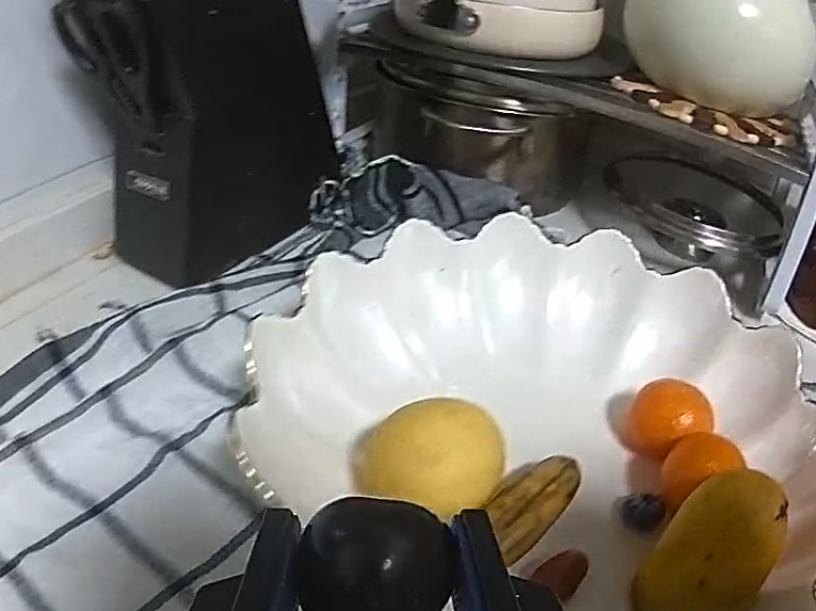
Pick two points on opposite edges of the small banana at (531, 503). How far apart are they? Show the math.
Real size ≈ 3.0 cm
Endpoints: (502, 478), (554, 524)
Size in the image = sqrt((554 - 502)^2 + (524 - 478)^2) = 69 px
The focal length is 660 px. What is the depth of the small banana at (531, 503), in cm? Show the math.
Distance = focal length * real size / size in the image = 660 * 3.0 / 69 = 28.7 cm
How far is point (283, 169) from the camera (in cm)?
43.6
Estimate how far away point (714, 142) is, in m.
0.385
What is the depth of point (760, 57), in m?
0.370
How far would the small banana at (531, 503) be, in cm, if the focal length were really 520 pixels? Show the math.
Distance = focal length * real size / size in the image = 520 * 3.0 / 69 = 22.6 cm
